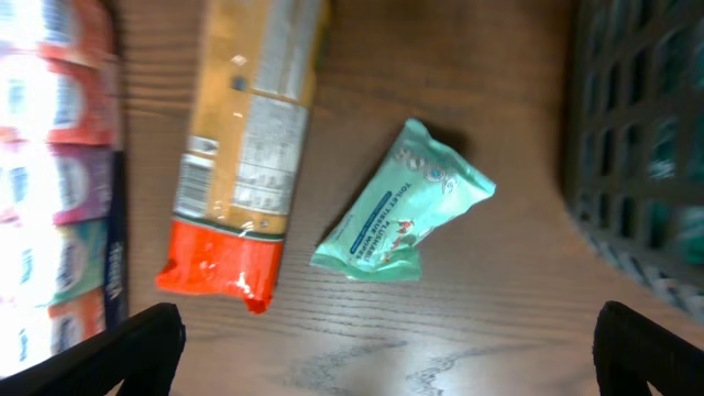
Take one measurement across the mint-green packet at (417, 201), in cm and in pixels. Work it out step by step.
Real size ≈ 10.9 cm
Endpoints: (363, 279), (454, 151)
Size in pixels = √((454 − 363)² + (279 − 151)²) = 157 px
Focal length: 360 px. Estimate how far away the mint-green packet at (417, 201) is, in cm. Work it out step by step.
Depth = focal length × real size ÷ size in pixels = 360 × 10.9 ÷ 157 = 25.0 cm
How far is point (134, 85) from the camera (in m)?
0.287
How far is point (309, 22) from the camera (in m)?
0.247
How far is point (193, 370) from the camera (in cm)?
30.9
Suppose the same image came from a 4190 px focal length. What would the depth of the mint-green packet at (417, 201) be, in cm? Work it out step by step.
Depth = focal length × real size ÷ size in pixels = 4190 × 10.9 ÷ 157 = 290.9 cm
